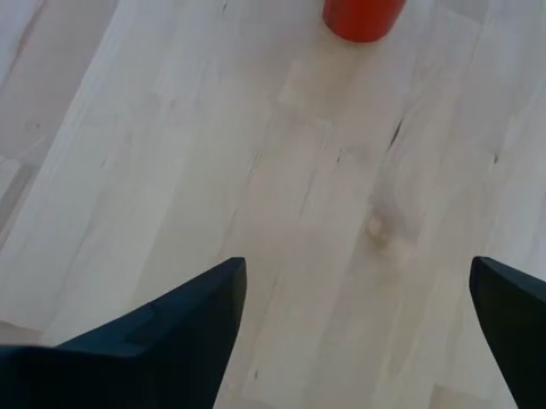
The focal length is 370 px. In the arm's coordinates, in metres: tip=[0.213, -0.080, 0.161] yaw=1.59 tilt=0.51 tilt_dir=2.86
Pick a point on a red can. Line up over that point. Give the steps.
Red can: pixel (358, 18)
Going straight down, the gripper lands at: (298, 263)
Gap right in the picture ≈ 0.040 m
Gap up in the picture ≈ 0.181 m
Picture right, in the arm's axes = (cos(yaw), sin(yaw)) = (cos(1.59), sin(1.59)) = (-0.019, 1.000)
Picture up, in the arm's axes = (-sin(yaw), cos(yaw)) = (-1.000, -0.019)
Move = gap right × picture right + gap up × picture up = 0.040 × (-0.019, 1.000) + 0.181 × (-1.000, -0.019) = (-0.182, 0.037) m
New position = tip + move = (0.213, -0.080) + (-0.182, 0.037) = (0.031, -0.043) m
Distance to move = √((-0.182)² + 0.037²) = 0.186 m
Lined up before the move (within 0.02 m)? 0.186 ≥ 0.02, so no
